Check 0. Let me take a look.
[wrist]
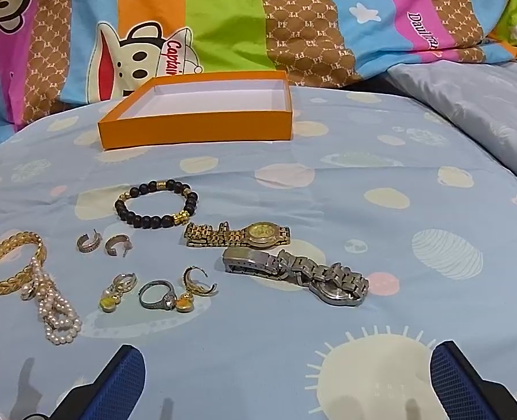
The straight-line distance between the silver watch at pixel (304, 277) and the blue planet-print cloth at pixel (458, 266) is 9.9 cm.
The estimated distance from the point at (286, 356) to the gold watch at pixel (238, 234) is 9.3 cm.
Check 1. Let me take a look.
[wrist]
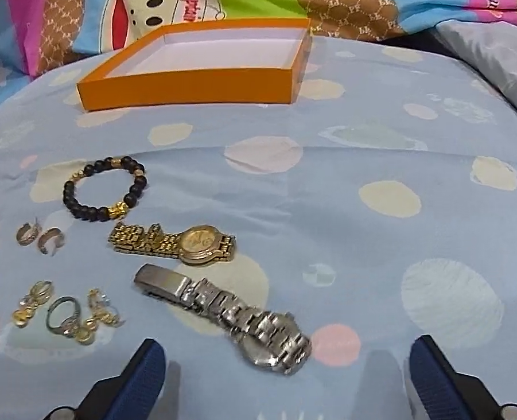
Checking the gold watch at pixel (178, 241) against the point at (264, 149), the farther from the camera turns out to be the point at (264, 149).
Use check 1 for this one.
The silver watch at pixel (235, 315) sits 13.4 cm from the camera.
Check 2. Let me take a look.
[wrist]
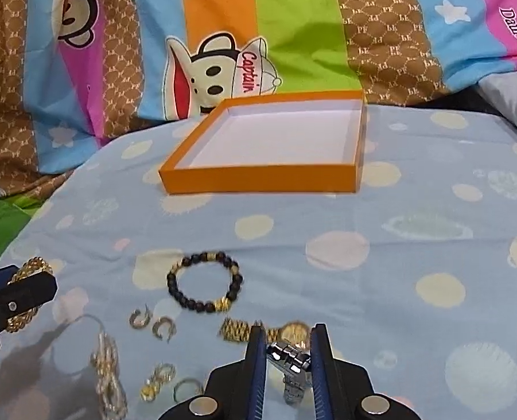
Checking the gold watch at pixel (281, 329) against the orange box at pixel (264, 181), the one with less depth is the gold watch.
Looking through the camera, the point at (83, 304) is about 28.3 cm away.
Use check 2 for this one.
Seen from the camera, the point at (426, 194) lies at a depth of 29.9 cm.
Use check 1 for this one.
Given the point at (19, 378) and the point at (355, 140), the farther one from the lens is the point at (355, 140).
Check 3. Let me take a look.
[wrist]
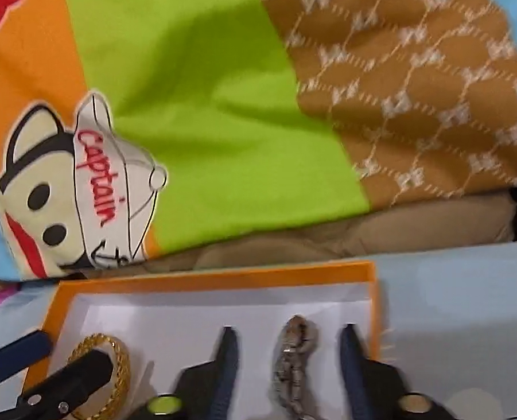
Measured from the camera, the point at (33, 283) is 34.0 cm away.
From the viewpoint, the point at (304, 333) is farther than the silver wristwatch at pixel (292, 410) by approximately 2.0 cm.
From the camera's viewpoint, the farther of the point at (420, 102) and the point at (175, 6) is the point at (175, 6).
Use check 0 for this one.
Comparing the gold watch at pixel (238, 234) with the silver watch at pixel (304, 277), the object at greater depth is the gold watch.
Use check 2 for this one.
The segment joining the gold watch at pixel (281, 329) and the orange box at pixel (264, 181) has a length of 16.5 cm.
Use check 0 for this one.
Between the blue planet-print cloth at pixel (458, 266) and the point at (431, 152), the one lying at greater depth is the point at (431, 152).
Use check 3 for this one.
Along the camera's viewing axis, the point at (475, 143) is 16.8 cm out.
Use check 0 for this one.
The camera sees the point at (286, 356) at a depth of 15.2 cm.
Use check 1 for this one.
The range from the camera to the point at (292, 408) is 11.0 cm.
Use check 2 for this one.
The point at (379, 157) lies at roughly 36.4 cm from the camera.
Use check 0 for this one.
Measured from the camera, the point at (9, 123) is 60.8 cm away.
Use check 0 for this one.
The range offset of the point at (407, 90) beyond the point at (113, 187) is 23.5 cm.
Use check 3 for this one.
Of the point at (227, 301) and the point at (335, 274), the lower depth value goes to the point at (335, 274).
